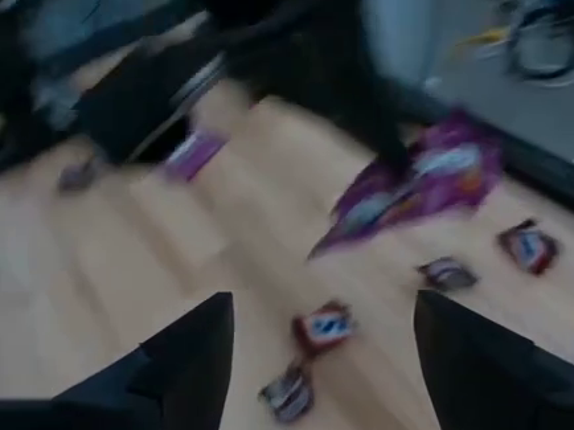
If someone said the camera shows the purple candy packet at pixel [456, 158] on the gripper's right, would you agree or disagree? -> agree
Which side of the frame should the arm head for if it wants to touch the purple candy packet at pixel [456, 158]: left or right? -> right
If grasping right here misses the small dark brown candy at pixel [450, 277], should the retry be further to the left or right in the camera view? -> right
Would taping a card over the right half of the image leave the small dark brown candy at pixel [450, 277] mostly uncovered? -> no
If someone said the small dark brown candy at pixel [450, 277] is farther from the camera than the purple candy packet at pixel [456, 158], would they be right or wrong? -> right
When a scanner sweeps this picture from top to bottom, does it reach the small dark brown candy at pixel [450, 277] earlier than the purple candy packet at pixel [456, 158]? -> no
